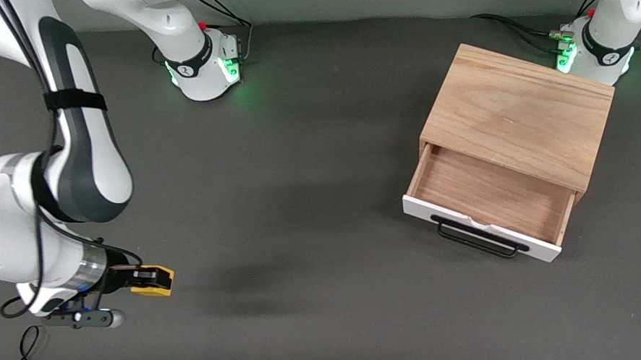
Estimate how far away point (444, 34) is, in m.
1.304
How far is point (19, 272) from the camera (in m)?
0.578
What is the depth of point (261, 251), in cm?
111.2
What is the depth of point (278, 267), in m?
1.098
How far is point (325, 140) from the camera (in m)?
1.213
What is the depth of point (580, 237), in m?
1.087
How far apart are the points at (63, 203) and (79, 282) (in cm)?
13.6
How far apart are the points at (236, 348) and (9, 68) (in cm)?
107.8
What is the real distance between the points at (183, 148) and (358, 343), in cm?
68.1
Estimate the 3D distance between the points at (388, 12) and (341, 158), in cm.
47.0
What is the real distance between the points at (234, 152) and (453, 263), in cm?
62.6
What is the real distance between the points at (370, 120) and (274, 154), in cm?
26.1
